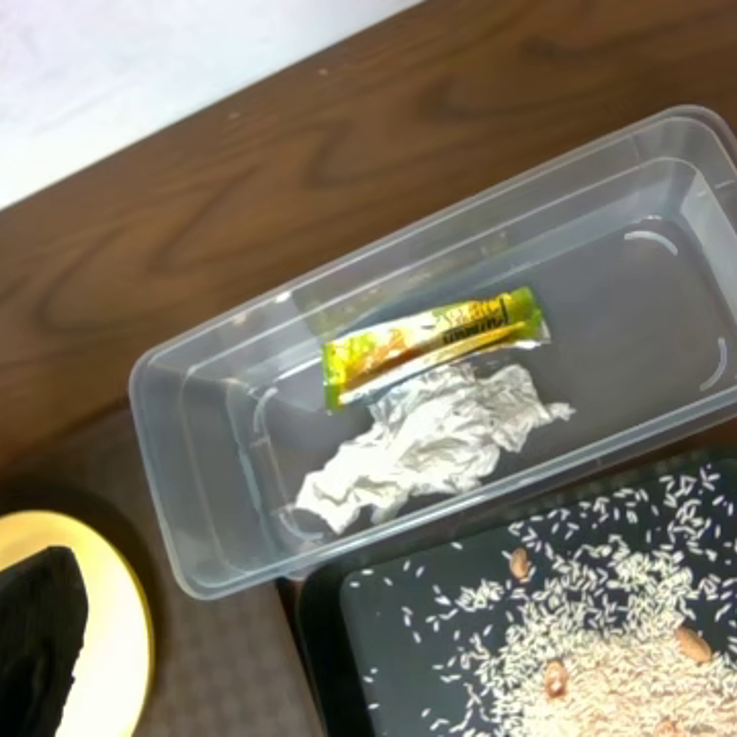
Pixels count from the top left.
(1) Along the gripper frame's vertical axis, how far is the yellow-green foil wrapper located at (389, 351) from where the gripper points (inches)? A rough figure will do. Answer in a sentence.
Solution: The up/down move of the end effector in its own frame that lines it up with the yellow-green foil wrapper located at (389, 351) is 3 in down.
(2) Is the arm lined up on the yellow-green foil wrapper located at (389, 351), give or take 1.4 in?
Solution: No.
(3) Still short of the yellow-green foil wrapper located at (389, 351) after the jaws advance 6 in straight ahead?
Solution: Yes.
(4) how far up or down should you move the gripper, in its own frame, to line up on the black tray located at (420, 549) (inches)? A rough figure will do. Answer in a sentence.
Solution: The TCP, moving up or down in gripper coordinates to center on the black tray located at (420, 549), needs to go 8 in down.
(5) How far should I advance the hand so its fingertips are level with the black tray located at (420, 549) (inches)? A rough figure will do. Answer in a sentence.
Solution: The approach-axis offset between the TCP and the black tray located at (420, 549) is 10 in.
